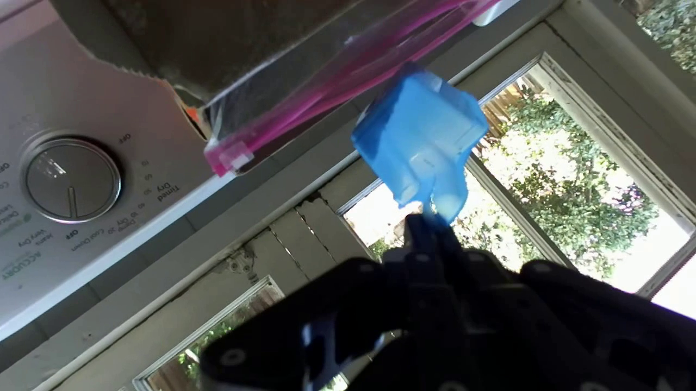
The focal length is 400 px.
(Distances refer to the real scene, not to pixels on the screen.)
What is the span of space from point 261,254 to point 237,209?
0.085 metres

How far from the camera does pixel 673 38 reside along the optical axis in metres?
2.346

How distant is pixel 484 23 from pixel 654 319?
0.470m

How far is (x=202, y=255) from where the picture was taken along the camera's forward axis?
0.570 m

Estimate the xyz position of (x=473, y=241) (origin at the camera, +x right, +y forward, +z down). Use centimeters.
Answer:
(21.1, 69.0, 7.7)

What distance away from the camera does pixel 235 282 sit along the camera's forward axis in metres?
0.614

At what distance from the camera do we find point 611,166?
2.472 ft

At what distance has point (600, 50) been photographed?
0.727 metres

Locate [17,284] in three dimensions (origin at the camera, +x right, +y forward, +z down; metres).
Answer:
(-0.281, 0.336, 0.073)

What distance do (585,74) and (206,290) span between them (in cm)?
74.9

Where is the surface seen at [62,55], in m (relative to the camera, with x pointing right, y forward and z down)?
(-0.229, 0.317, -0.113)

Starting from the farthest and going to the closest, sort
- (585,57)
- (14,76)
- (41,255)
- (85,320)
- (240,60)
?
1. (585,57)
2. (85,320)
3. (41,255)
4. (14,76)
5. (240,60)

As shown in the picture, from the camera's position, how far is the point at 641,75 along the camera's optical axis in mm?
703

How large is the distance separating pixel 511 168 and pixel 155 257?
0.623 metres

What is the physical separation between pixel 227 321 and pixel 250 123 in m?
0.501

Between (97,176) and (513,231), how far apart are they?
0.607 metres

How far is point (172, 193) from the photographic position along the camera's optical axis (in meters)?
0.368

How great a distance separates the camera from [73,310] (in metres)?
0.588

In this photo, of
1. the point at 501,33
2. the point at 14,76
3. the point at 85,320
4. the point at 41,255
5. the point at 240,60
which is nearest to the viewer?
the point at 240,60

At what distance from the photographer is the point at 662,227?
72.3cm

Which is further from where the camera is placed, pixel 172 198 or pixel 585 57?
pixel 585 57

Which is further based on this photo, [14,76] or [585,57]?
[585,57]

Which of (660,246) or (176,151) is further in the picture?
(660,246)
